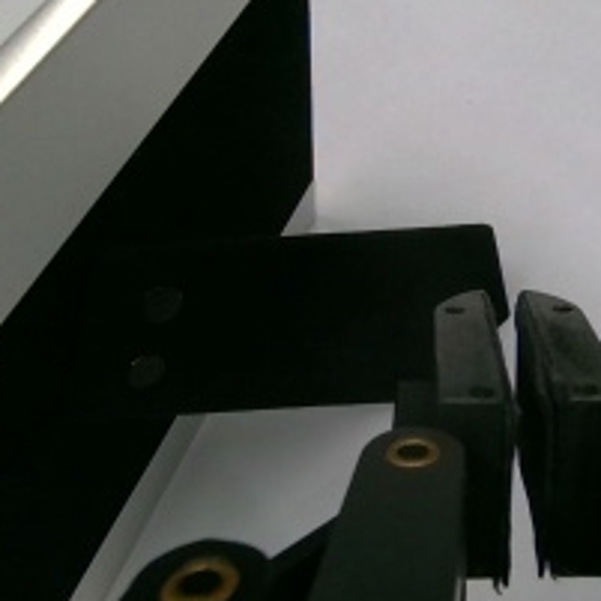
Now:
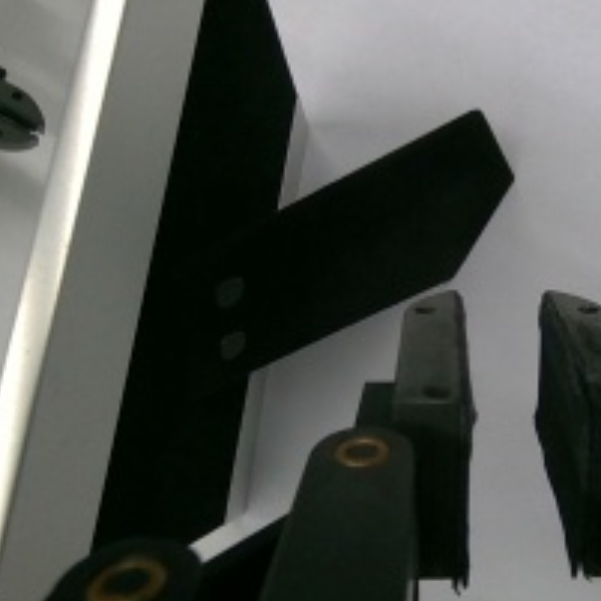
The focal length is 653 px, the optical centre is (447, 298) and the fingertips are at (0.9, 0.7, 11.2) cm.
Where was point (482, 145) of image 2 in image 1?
[485, 255]
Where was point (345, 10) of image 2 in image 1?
[384, 127]
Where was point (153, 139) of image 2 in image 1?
[138, 95]
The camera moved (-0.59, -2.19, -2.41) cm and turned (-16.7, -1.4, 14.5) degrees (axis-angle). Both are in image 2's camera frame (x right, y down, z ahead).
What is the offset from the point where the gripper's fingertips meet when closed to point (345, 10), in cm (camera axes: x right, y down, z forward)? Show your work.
Same point in image 1: (384, 127)
Lens distortion: small
Without the rotation = (384, 127) rotated by (16.7, 1.4, -14.5) degrees = (321, -74)
Parallax in y = -74 − 10 = -84 px
Pixels from centre = -74 − 298 = -372 px
Depth = (focal length × move down − pixels from centre × move ahead) / parallax = (653 × (-2.19) − (-372) × (-2.41)) / (-84) = (-1430.07 − 896.52) / (-84) = -2326.59 / (-84) = 27.7 cm
Right of the camera = (x − centre x) × depth / focal length = (345 − 447) × 27.7 / 653 = -4.3 cm
Down from the camera = (y − centre y) × depth / focal length = (10 − 298) × 27.7 / 653 = -12.2 cm
Offset = (right, down, depth) − fingertips = (-4.3, -12.2, 27.7) − (0.9, 0.7, 11.2) = (-5.2, -12.9, 16.5) cm
Between the fingers? no
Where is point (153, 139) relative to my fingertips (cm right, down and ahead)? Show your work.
Same point in image 1: (138, 95)
Lens distortion: small
Without the rotation = (138, 95) rotated by (16.7, 1.4, -14.5) degrees = (49, -36)
Parallax in y = -36 − 139 = -175 px
Pixels from centre = -36 − 298 = -334 px
Depth = (focal length × move down − pixels from centre × move ahead) / parallax = (653 × (-2.19) − (-334) × (-2.41)) / (-175) = (-1430.07 − 804.94) / (-175) = -2235.01 / (-175) = 12.8 cm
Right of the camera = (x − centre x) × depth / focal length = (153 − 447) × 12.8 / 653 = -5.8 cm
Down from the camera = (y − centre y) × depth / focal length = (139 − 298) × 12.8 / 653 = -3.1 cm
Offset = (right, down, depth) − fingertips = (-5.8, -3.1, 12.8) − (0.9, 0.7, 11.2) = (-6.7, -3.8, 1.6) cm
Between the fingers? no
